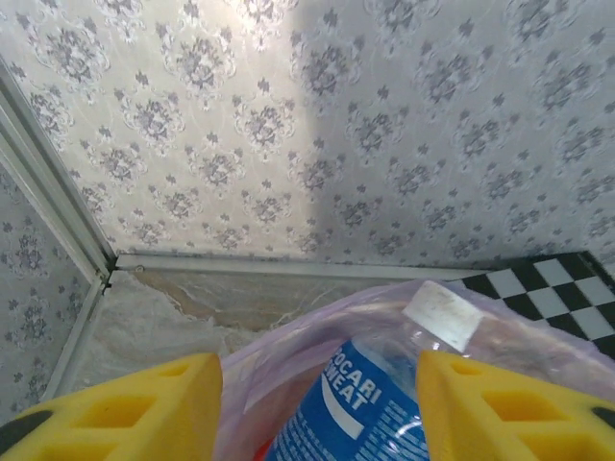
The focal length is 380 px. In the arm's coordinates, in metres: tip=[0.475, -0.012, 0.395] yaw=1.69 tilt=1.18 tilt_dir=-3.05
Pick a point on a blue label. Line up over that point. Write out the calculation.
Blue label: pixel (353, 415)
Spot straight below the gripper: (302, 451)
Gap right in the picture ≈ 0.019 m
Gap up in the picture ≈ 0.011 m
Picture right, in the arm's axes = (cos(yaw), sin(yaw)) = (cos(1.69), sin(1.69)) = (-0.119, 0.993)
Picture up, in the arm's axes = (-sin(yaw), cos(yaw)) = (-0.993, -0.119)
Move = gap right · picture right + gap up · picture up = 0.019 · (-0.119, 0.993) + 0.011 · (-0.993, -0.119) = (-0.013, 0.018) m
Target = tip + move = (0.475, -0.012) + (-0.013, 0.018) = (0.462, 0.006) m
Length of the move = √((-0.013)² + 0.018²) = 0.022 m
Lined up already (within 0.02 m)? 0.022 ≥ 0.02, so no
